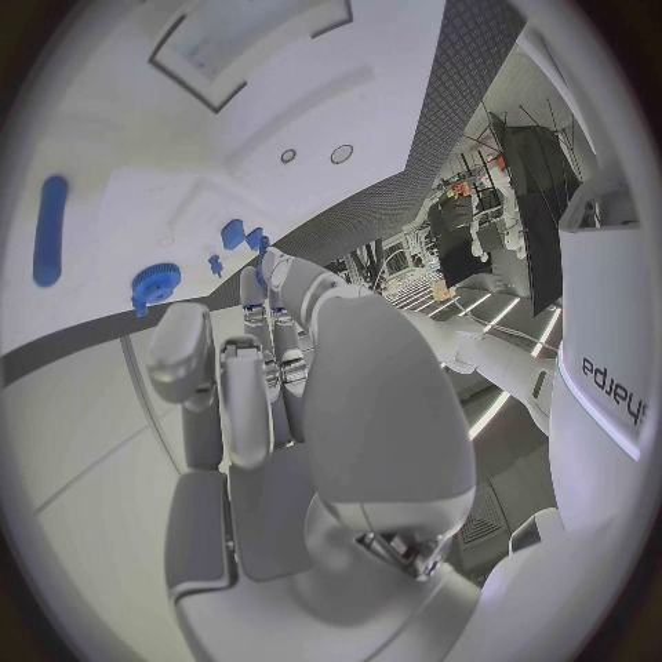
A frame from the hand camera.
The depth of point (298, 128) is 9.5 centimetres.
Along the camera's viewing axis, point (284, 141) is 10.1 centimetres out.
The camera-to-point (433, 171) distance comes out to 22.8 centimetres.
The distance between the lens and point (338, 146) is 12.5 centimetres.
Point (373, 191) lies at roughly 23.6 centimetres from the camera.
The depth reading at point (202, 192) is 10.6 centimetres.
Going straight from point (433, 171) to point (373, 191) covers 11.4 centimetres.
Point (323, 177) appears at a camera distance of 15.9 centimetres.
